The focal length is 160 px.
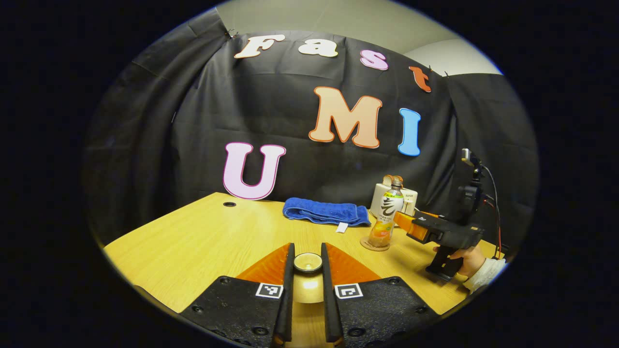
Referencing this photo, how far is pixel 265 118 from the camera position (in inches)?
29.89

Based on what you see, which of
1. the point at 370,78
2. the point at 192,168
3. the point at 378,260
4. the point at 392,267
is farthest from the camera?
the point at 370,78

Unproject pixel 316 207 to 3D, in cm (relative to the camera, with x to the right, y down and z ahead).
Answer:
(3.4, 14.5, 63.8)

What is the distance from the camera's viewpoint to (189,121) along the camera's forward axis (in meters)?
0.607

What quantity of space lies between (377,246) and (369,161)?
1.820 feet

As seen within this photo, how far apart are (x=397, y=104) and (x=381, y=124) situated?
0.231m

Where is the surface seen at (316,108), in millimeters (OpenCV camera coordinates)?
(37, -401, 736)

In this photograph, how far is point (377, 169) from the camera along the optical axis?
0.816 metres

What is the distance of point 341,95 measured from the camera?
0.718 metres

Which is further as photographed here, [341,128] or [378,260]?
[341,128]

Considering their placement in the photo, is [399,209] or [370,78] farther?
[370,78]

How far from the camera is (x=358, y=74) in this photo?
72.5cm

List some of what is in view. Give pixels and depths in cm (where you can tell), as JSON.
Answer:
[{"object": "bottle", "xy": [387, 217], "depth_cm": 36.1}, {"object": "small round teacup lid", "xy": [307, 262]}]

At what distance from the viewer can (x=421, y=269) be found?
0.776ft

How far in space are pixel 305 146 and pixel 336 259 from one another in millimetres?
712

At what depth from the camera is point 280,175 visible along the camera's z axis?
0.798 metres

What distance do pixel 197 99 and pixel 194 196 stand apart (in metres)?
0.634

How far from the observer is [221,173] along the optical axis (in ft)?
2.463
